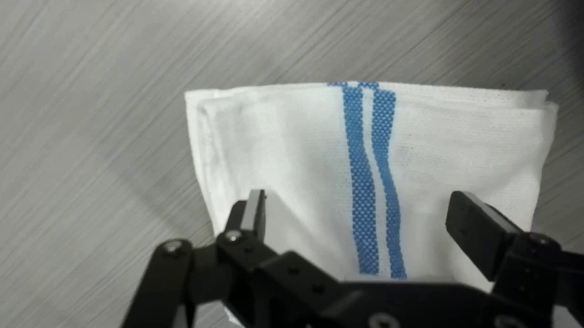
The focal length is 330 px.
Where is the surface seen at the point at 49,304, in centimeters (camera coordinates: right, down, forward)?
(-16.7, 9.7, 23.2)

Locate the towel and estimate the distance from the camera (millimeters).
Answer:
(296, 136), 168 millimeters

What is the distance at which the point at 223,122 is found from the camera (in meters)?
0.17

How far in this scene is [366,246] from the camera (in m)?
0.18

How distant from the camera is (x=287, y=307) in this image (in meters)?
0.09

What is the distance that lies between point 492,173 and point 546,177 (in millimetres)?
31

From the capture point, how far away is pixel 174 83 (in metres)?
0.17

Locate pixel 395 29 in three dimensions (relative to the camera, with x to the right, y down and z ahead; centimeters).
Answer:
(4.9, -6.3, 15.6)

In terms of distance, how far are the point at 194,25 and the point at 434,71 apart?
0.390 feet

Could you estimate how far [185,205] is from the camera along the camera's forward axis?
19.7cm

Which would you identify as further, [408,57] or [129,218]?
[129,218]

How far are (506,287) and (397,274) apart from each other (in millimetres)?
97

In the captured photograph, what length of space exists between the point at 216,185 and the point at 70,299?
0.14m

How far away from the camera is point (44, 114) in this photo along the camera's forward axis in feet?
0.62

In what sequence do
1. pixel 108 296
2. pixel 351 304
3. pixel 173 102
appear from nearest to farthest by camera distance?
pixel 351 304 → pixel 173 102 → pixel 108 296

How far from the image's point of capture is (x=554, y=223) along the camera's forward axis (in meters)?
0.17

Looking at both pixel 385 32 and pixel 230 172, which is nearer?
pixel 385 32

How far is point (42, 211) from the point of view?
209 mm
